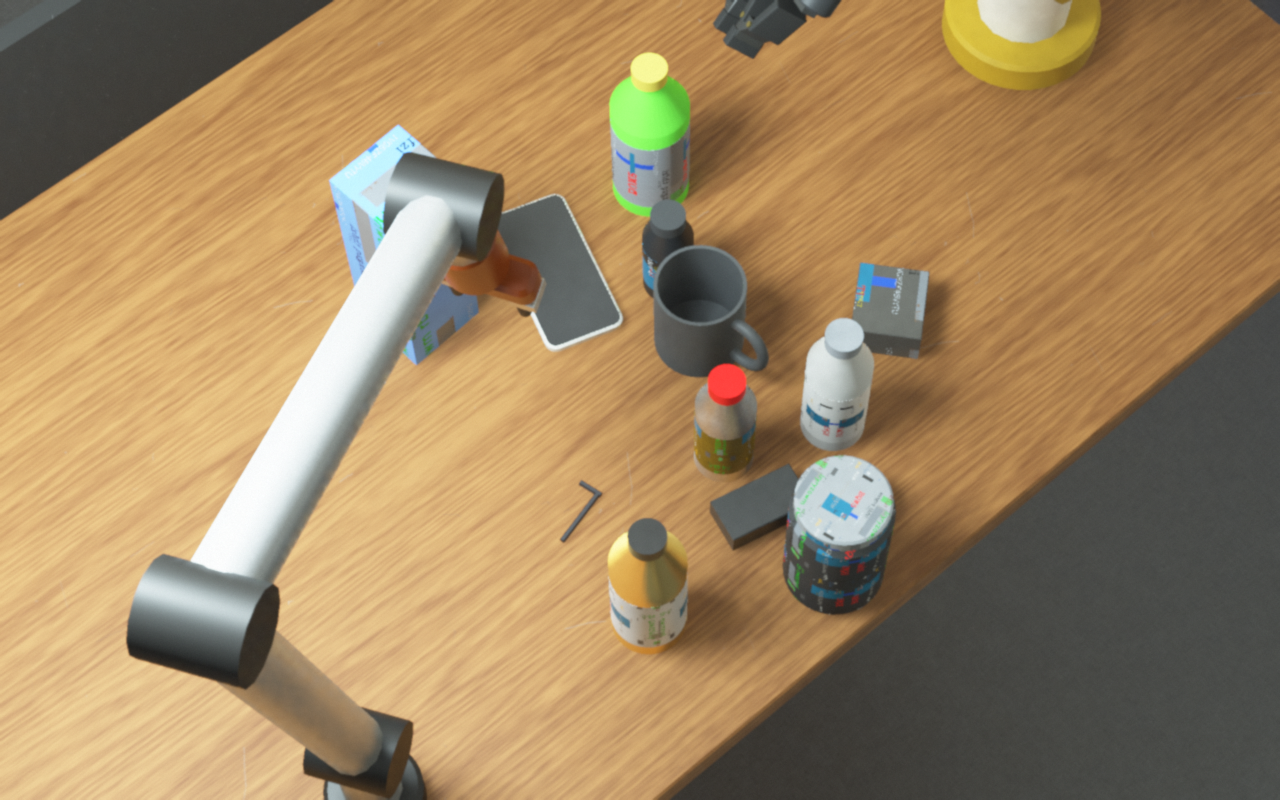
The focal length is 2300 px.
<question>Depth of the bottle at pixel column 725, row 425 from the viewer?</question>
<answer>About 1.82 metres.</answer>
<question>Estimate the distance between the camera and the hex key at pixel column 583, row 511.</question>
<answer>About 1.89 metres.</answer>
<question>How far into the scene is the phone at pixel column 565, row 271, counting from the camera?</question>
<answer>About 1.99 metres.</answer>
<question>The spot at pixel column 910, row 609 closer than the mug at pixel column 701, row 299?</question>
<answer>No.</answer>
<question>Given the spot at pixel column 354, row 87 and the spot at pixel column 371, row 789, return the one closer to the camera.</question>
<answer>The spot at pixel column 371, row 789.</answer>
